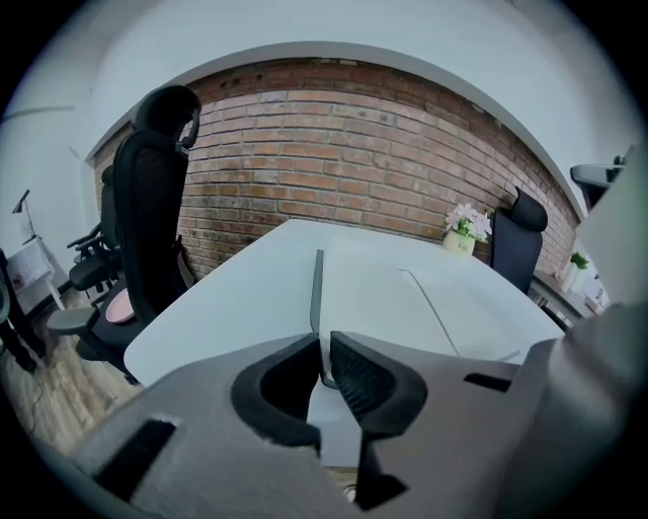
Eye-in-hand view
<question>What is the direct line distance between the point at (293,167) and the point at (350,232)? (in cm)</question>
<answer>35.2 centimeters or so.</answer>
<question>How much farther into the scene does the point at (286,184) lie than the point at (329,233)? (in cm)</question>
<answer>It's 10.8 centimeters deeper.</answer>
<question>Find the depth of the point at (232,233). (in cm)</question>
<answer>Looks like 69.5 centimeters.</answer>
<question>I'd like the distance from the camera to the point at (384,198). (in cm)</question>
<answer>About 57.3 centimeters.</answer>
